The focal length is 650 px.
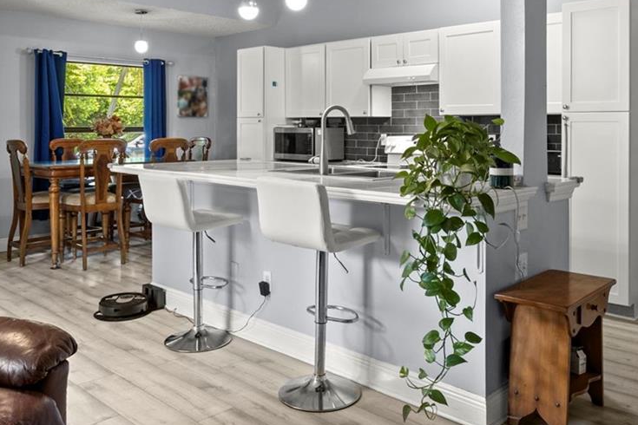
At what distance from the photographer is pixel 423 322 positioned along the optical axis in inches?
117

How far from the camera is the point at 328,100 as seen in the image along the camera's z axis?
6.25 m

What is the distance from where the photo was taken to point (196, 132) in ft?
26.4

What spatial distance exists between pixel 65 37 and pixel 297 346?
4875 mm

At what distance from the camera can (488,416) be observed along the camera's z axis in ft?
8.90

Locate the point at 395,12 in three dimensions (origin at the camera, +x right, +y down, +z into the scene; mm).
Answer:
(737, -1931, 5984)

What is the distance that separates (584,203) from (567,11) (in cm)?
129

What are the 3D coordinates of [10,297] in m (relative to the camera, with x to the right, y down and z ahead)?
(-2.21, 0.58, 4.84)

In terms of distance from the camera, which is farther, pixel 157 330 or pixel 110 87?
pixel 110 87

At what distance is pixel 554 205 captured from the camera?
3060 millimetres

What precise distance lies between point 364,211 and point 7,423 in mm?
1844

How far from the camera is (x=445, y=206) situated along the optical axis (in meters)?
2.51

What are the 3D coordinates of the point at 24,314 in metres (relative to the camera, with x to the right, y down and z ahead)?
(-1.93, 0.64, 4.43)

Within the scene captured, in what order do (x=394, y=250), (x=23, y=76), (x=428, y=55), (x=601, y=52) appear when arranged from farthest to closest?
(x=23, y=76)
(x=428, y=55)
(x=601, y=52)
(x=394, y=250)

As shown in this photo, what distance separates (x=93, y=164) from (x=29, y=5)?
1.78 meters

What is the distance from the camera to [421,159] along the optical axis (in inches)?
97.1

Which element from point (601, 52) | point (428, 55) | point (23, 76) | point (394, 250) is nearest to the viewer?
point (394, 250)

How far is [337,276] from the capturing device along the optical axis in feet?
11.0

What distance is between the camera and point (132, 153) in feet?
25.1

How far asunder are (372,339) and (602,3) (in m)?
2.64

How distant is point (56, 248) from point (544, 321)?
14.7ft

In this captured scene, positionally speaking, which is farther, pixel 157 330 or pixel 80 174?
pixel 80 174

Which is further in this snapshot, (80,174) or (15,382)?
(80,174)
